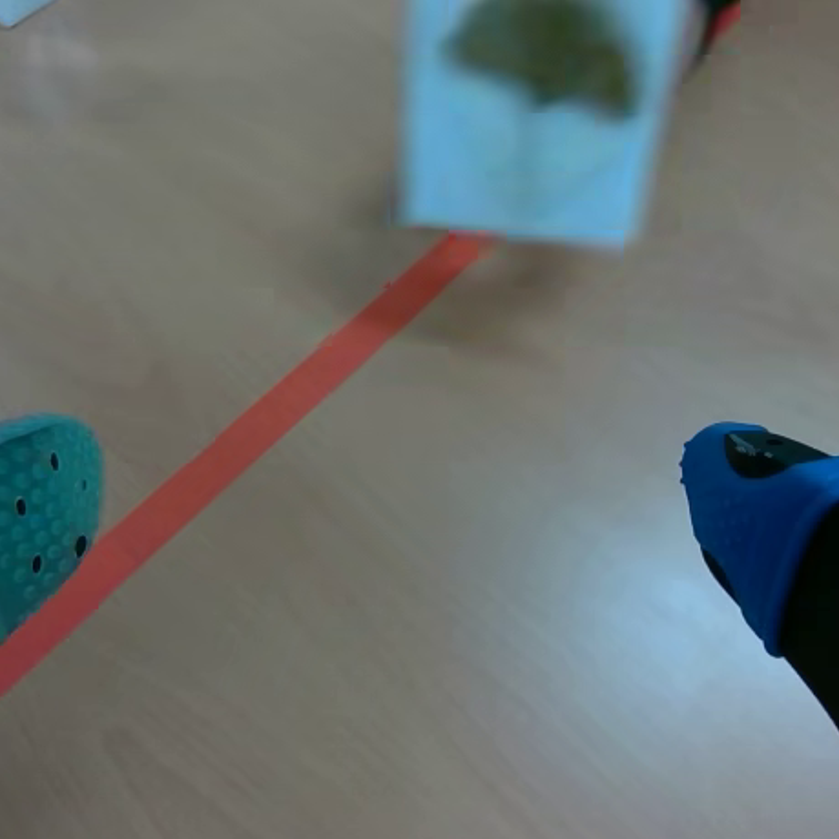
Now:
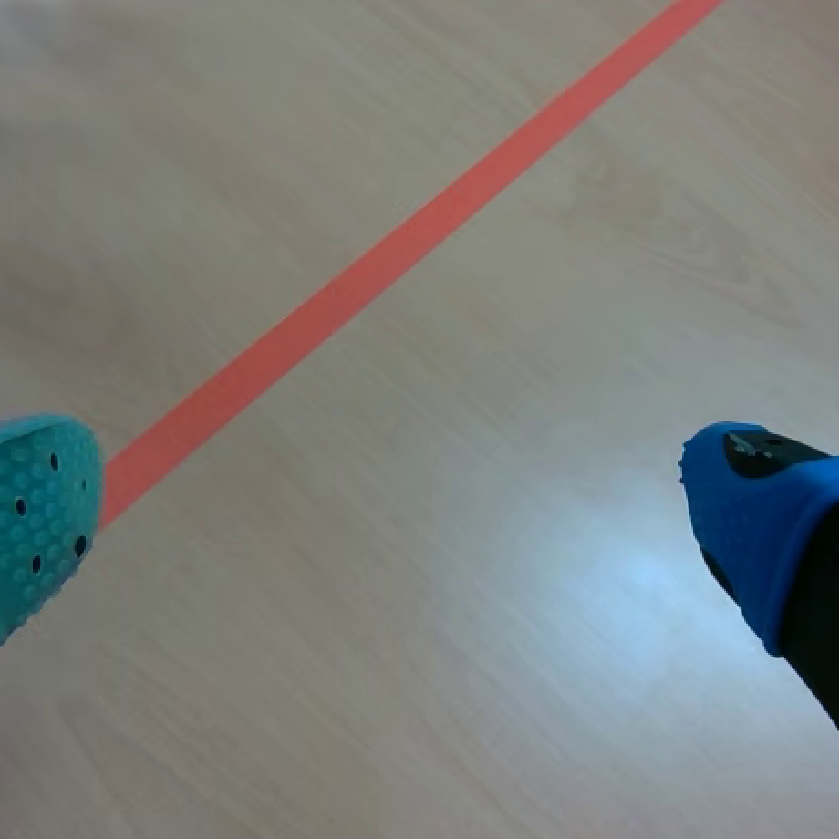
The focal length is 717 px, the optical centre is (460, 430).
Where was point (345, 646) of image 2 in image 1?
[380, 676]
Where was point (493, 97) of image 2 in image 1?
hidden
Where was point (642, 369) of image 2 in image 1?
[667, 390]
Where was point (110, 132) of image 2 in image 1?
[141, 181]
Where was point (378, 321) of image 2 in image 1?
[403, 353]
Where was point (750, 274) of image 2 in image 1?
[772, 290]
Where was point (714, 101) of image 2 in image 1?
[728, 120]
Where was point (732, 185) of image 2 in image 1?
[750, 202]
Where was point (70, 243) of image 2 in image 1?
[105, 290]
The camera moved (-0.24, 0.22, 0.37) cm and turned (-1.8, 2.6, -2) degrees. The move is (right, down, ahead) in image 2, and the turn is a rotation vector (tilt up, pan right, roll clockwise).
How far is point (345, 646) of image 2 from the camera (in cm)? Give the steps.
Same point in image 1: (380, 676)
Lens distortion: small
Without the rotation = (380, 676) rotated by (1.8, -2.6, 2) degrees = (340, 649)
Parallax in x = 340 - 345 = -5 px, too small to triangulate
Depth by eye ≈ 26.4 cm
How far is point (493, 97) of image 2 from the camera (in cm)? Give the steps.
Same point in image 1: hidden, so can't triangulate
Depth by eye ≈ 38.3 cm
